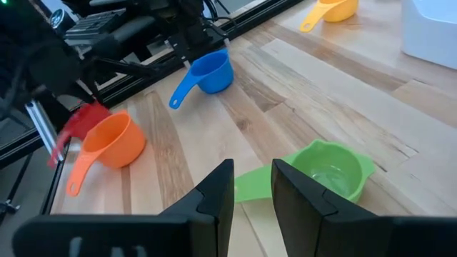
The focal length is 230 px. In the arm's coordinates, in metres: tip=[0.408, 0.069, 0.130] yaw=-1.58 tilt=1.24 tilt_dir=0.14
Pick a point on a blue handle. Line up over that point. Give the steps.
Blue handle: at (191, 79)
Spot straight below the gripper: below the image
Error right in the image ≈ -0.119 m
Error up in the image ≈ 0.289 m
Image right, in the arm's axes = (cos(yaw), sin(yaw)) = (cos(-1.58), sin(-1.58)) = (-0.009, -1.000)
Image up, in the arm's axes = (-sin(yaw), cos(yaw)) = (1.000, -0.009)
Move = error right × image right + error up × image up = -0.119 × (-0.009, -1.000) + 0.289 × (1.000, -0.009) = (0.290, 0.116) m
Goal = tip + move = (0.408, 0.069) + (0.290, 0.116) = (0.698, 0.185) m
Length of the move = √(0.290² + 0.116²) = 0.312 m
Lined up before the move (within 0.02 m)? 0.312 ≥ 0.02, so no
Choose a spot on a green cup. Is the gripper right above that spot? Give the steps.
Green cup: at (329, 163)
Spot straight below the gripper: below the image
Error right in the image ≈ 0.043 m
Error up in the image ≈ 0.082 m
Image right, in the arm's axes = (cos(yaw), sin(yaw)) = (cos(-1.58), sin(-1.58)) = (-0.009, -1.000)
Image up, in the arm's axes = (-sin(yaw), cos(yaw)) = (1.000, -0.009)
Move = error right × image right + error up × image up = 0.043 × (-0.009, -1.000) + 0.082 × (1.000, -0.009) = (0.082, -0.044) m
Goal = tip + move = (0.408, 0.069) + (0.082, -0.044) = (0.490, 0.025) m
Length of the move = √(0.082² + (-0.044)²) = 0.093 m
Lined up (within 0.02 m)? 0.093 ≥ 0.02, so no
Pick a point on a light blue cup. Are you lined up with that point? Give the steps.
Light blue cup: at (210, 74)
Spot straight below the gripper: below the image
Error right in the image ≈ -0.083 m
Error up in the image ≈ 0.286 m
Image right, in the arm's axes = (cos(yaw), sin(yaw)) = (cos(-1.58), sin(-1.58)) = (-0.009, -1.000)
Image up, in the arm's axes = (-sin(yaw), cos(yaw)) = (1.000, -0.009)
Move = error right × image right + error up × image up = -0.083 × (-0.009, -1.000) + 0.286 × (1.000, -0.009) = (0.287, 0.080) m
Goal = tip + move = (0.408, 0.069) + (0.287, 0.080) = (0.695, 0.149) m
Length of the move = √(0.287² + 0.080²) = 0.298 m
Lined up (within 0.02 m)? 0.298 ≥ 0.02, so no
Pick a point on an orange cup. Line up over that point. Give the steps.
Orange cup: at (113, 153)
Spot straight below the gripper: below the image
Error right in the image ≈ -0.232 m
Error up in the image ≈ 0.162 m
Image right, in the arm's axes = (cos(yaw), sin(yaw)) = (cos(-1.58), sin(-1.58)) = (-0.009, -1.000)
Image up, in the arm's axes = (-sin(yaw), cos(yaw)) = (1.000, -0.009)
Move = error right × image right + error up × image up = -0.232 × (-0.009, -1.000) + 0.162 × (1.000, -0.009) = (0.164, 0.231) m
Goal = tip + move = (0.408, 0.069) + (0.164, 0.231) = (0.572, 0.300) m
Length of the move = √(0.164² + 0.231²) = 0.283 m
Lined up before the move (within 0.02 m)? 0.283 ≥ 0.02, so no
